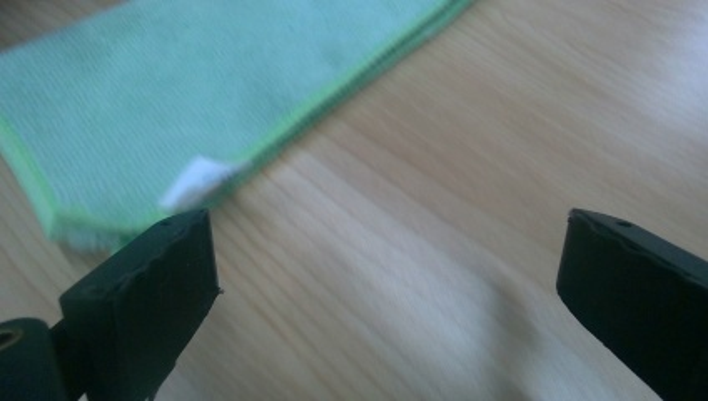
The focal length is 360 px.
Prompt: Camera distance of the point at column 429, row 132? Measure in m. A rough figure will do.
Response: approximately 0.15 m

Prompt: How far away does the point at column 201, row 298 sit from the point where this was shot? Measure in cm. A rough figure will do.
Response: approximately 8 cm

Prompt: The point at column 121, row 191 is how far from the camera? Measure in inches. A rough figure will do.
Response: approximately 5 in

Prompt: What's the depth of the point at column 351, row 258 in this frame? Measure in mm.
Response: approximately 125 mm

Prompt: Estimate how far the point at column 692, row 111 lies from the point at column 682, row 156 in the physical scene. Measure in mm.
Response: approximately 25 mm

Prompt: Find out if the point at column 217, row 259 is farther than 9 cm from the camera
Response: yes

